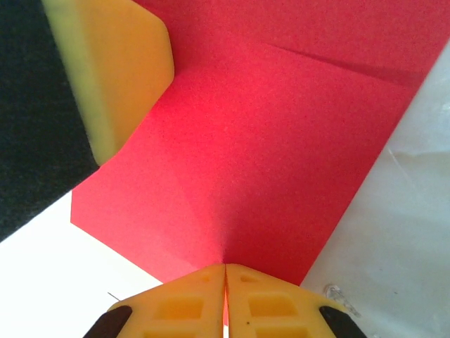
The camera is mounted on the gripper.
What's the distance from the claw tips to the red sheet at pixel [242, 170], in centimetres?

3.8 cm

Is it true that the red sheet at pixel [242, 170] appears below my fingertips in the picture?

no

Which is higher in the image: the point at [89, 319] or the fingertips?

the fingertips

